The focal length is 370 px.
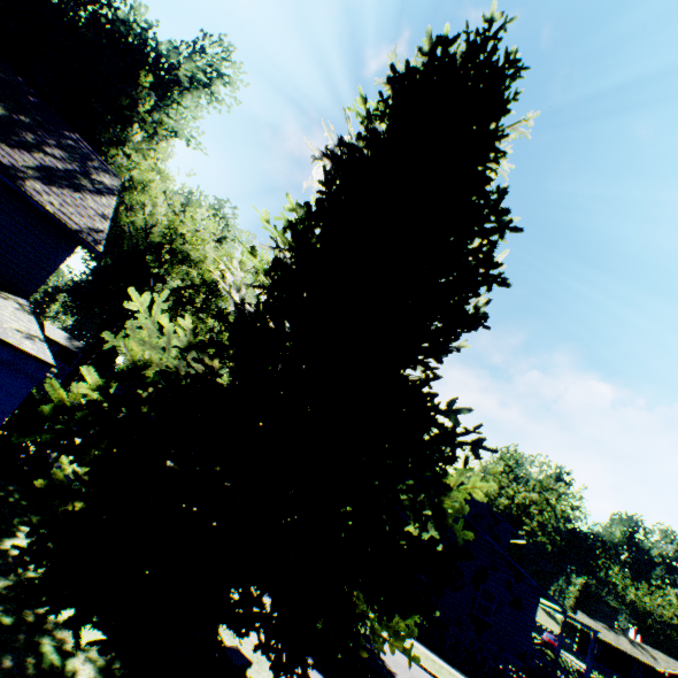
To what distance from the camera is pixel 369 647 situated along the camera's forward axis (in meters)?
13.4

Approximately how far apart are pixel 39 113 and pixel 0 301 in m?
9.31

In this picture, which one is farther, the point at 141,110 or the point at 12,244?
the point at 141,110

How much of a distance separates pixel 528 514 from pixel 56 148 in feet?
224

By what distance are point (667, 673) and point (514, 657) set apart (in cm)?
5411

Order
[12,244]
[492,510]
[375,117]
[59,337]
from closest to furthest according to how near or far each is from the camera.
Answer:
1. [375,117]
2. [12,244]
3. [492,510]
4. [59,337]

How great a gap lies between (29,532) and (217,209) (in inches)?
1928

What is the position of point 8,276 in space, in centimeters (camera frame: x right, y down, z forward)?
(-954, -183, 1059)

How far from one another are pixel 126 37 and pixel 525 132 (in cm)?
2382

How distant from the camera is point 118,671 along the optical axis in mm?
6028

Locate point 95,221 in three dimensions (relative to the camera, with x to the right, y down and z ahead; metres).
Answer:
(-8.53, -4.17, 12.82)

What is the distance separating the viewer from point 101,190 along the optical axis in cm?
1452

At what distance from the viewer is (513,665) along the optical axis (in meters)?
21.6

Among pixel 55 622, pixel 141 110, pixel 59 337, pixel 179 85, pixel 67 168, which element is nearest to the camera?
pixel 55 622

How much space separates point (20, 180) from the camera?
10376 mm

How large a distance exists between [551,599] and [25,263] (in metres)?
29.0

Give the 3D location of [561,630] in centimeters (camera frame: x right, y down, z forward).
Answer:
(1687, 2200, 2839)

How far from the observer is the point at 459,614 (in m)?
21.8

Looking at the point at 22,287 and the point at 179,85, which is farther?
the point at 179,85

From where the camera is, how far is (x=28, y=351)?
7.16 m

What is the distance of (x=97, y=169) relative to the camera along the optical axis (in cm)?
1519

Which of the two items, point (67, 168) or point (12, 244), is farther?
point (67, 168)

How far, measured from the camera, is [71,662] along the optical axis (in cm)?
570
